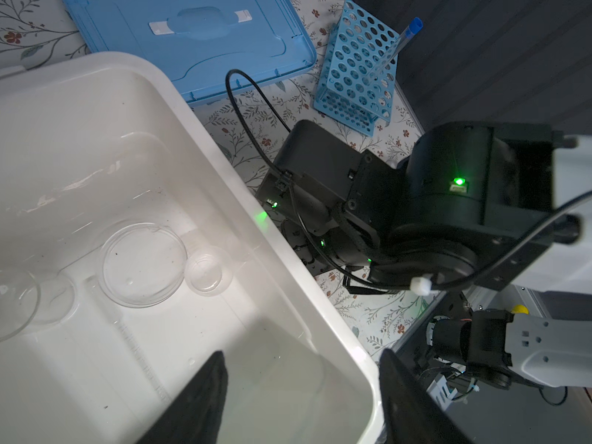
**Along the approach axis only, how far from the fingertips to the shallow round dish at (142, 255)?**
About 19 centimeters, forward only.

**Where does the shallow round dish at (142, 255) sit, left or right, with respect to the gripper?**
left

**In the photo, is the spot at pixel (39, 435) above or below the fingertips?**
In the photo, the spot at pixel (39, 435) is below the fingertips.

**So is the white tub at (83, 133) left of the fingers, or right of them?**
left

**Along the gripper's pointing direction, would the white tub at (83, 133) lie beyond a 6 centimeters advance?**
yes

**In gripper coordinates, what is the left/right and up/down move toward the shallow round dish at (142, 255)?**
It's 19 centimeters to the left and 8 centimeters down in the gripper's frame.

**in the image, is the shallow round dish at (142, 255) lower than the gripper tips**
No.

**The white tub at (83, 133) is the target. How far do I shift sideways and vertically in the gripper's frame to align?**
The sideways and vertical offset from the gripper's axis to the white tub at (83, 133) is 17 centimeters to the left and 6 centimeters up.

